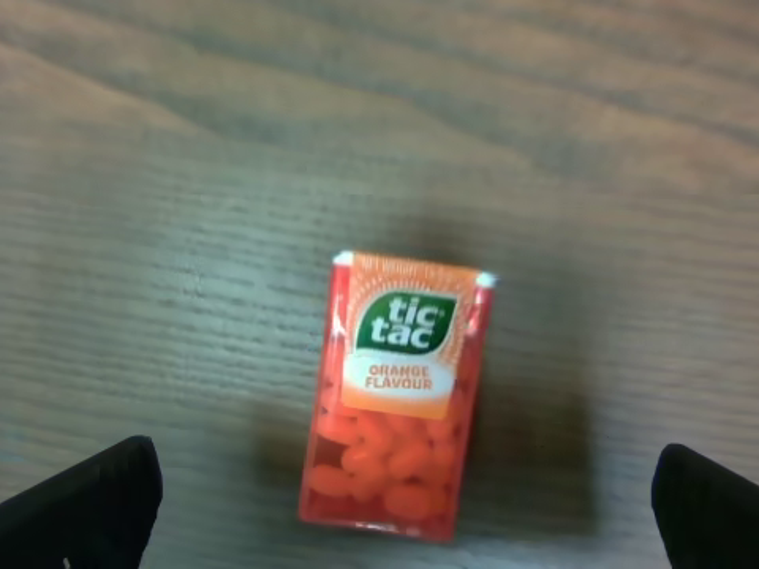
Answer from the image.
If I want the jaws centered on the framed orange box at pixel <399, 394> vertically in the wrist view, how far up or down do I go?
0.2 centimetres up
